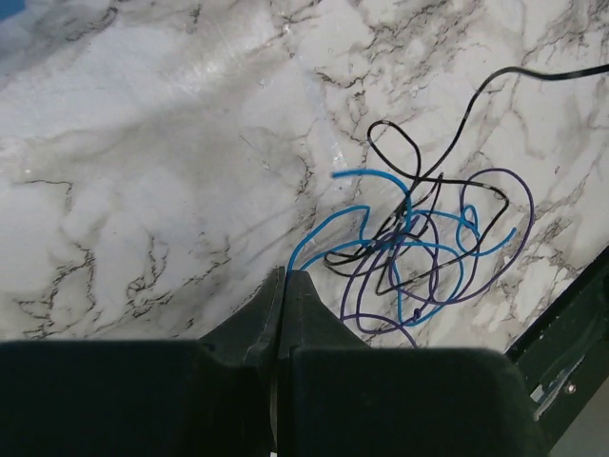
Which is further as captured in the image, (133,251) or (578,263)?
(578,263)

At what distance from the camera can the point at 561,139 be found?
281 millimetres

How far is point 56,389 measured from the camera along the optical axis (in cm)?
3.0

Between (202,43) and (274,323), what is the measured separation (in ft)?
0.403

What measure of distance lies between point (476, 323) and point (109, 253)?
0.240 meters

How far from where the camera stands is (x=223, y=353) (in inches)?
2.71

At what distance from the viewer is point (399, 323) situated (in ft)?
0.757

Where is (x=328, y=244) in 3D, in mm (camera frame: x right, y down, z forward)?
(11, 6, 197)

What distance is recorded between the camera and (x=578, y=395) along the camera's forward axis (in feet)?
1.164

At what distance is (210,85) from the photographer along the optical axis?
15.6 centimetres

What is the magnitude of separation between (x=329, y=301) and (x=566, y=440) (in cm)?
32.9

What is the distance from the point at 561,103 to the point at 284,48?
0.226m

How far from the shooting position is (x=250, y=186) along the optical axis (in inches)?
6.76

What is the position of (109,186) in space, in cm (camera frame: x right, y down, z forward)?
(-7.7, -1.8, 14.5)

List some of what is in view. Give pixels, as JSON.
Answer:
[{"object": "blue cable", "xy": [323, 224]}]

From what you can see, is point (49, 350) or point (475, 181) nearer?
point (49, 350)

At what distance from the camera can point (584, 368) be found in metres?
0.353

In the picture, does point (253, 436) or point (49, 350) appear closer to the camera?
point (49, 350)
